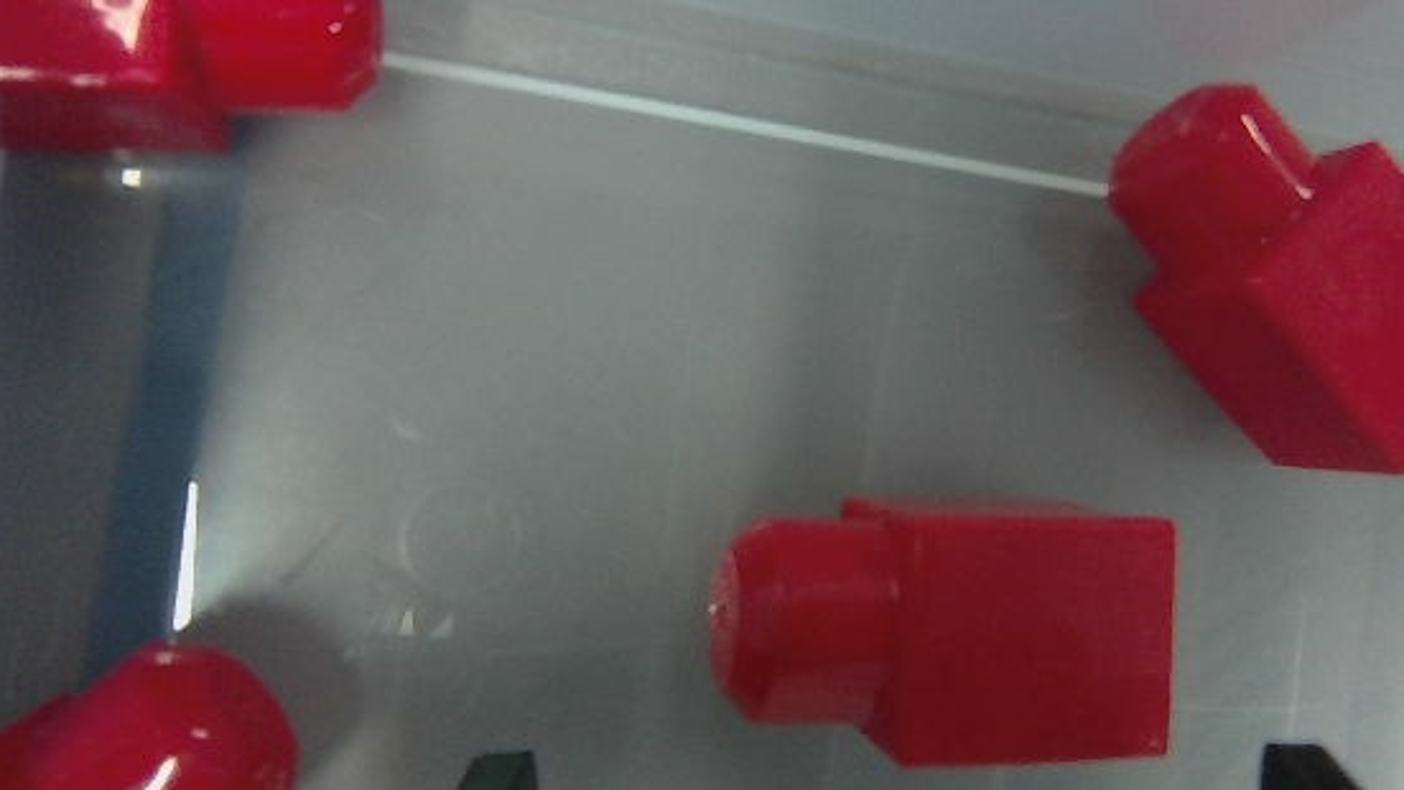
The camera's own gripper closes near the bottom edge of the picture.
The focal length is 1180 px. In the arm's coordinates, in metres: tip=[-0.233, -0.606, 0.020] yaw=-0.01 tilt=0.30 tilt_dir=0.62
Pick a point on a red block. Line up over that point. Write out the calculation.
Red block: at (959, 630)
Spot straight below the gripper: (852, 739)
Error right in the picture ≈ 0.004 m
Error up in the picture ≈ 0.022 m
Picture right, in the arm's axes = (cos(yaw), sin(yaw)) = (cos(-0.01), sin(-0.01)) = (1.000, -0.010)
Picture up, in the arm's axes = (-sin(yaw), cos(yaw)) = (0.010, 1.000)
Move = error right × picture right + error up × picture up = 0.004 × (1.000, -0.010) + 0.022 × (0.010, 1.000) = (0.004, 0.022) m
New position = tip + move = (-0.233, -0.606) + (0.004, 0.022) = (-0.229, -0.584) m
Length of the move = √(0.004² + 0.022²) = 0.022 m
Lined up before moving (within 0.02 m)? 0.022 ≥ 0.02, so no
